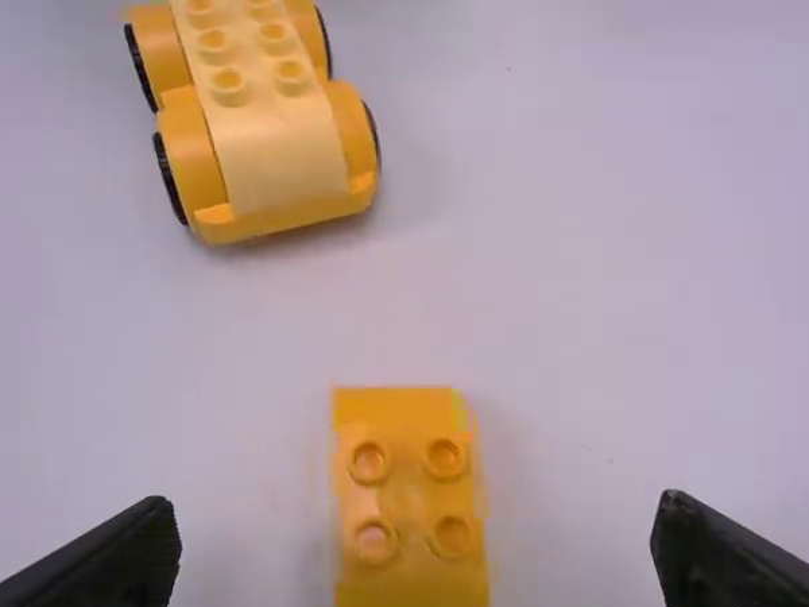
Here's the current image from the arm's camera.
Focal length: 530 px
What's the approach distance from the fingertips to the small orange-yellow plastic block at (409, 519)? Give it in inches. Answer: Roughly 0.2in
